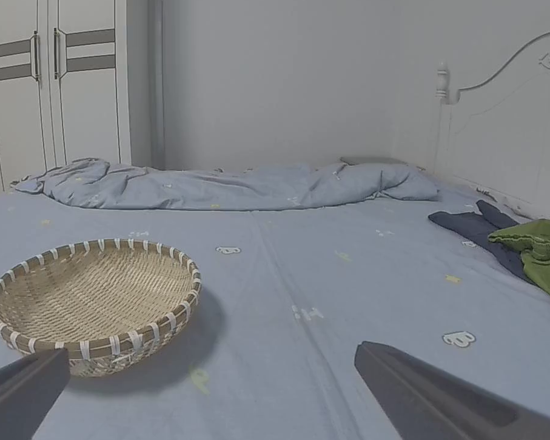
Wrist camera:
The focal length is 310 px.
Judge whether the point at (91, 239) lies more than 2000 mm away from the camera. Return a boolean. false
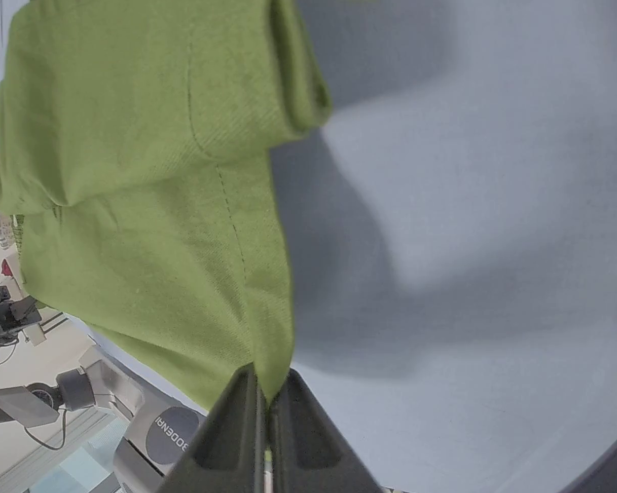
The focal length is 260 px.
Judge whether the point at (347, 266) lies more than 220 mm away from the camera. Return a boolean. false
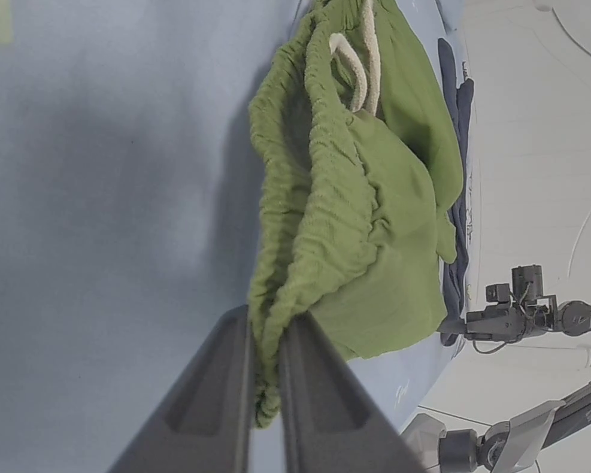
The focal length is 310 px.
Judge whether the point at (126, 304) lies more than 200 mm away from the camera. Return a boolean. false
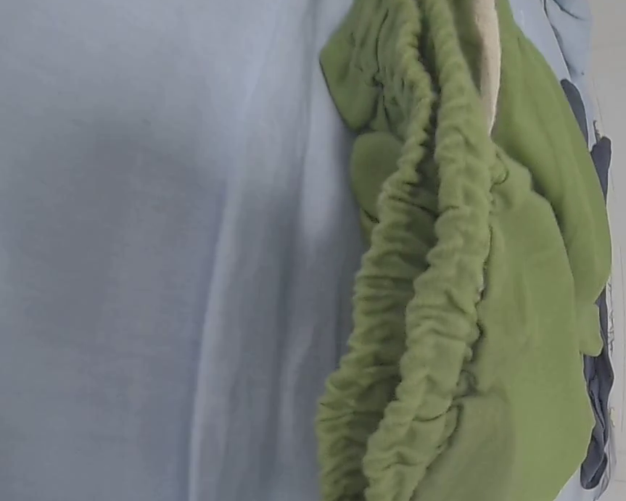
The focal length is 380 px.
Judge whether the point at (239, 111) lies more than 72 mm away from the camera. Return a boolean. true
